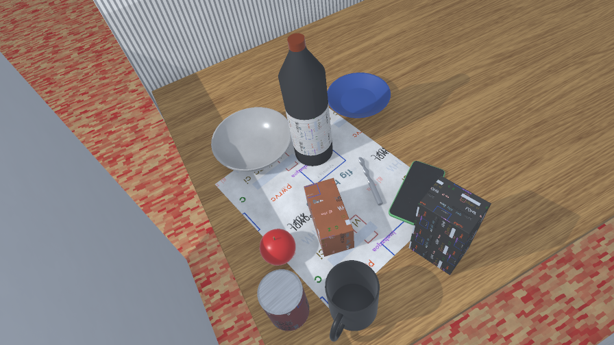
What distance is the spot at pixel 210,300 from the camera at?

173.3 cm

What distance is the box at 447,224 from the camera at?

63.1 cm

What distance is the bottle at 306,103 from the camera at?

75.7 cm

